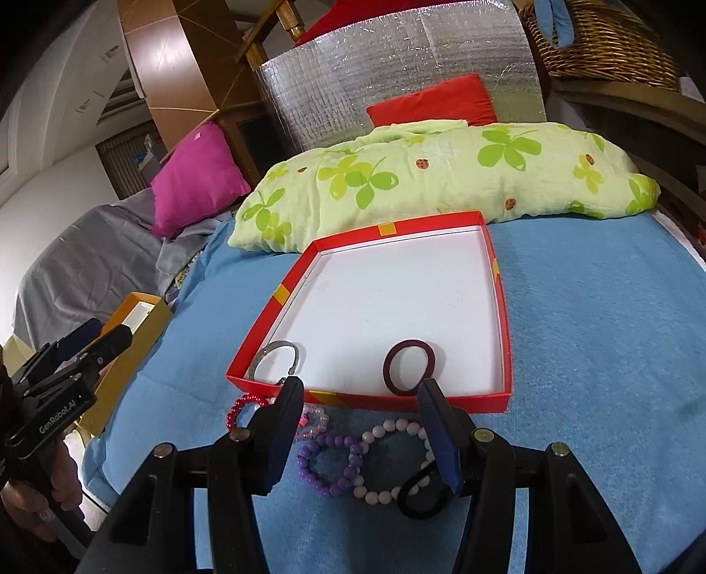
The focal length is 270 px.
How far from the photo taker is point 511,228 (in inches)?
12.69

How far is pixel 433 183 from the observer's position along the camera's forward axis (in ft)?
1.140

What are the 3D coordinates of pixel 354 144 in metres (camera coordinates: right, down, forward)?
(-0.009, -0.455, 0.637)

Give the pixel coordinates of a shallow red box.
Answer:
[500,310]

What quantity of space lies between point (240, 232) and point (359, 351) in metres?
0.390

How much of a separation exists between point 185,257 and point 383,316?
0.658 m

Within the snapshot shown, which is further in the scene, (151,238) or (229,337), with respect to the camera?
(151,238)

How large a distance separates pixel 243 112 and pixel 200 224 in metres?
0.495

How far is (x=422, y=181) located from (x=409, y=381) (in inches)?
11.37

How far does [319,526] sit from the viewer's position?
0.149 metres

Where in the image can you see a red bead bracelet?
[243, 409]

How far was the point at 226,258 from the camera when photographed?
1.993 feet

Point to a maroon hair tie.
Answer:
(408, 364)

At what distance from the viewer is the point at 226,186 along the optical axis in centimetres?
71.6

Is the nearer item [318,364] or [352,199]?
[318,364]

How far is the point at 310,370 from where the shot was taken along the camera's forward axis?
10.28 inches

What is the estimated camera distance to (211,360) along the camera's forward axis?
33.9 centimetres

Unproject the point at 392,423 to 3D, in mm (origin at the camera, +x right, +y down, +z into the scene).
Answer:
(25, 83, 188)

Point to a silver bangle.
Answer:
[278, 356]

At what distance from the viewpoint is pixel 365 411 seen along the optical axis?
0.210 metres

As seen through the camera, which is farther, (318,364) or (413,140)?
(413,140)

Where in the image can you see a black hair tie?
(419,492)
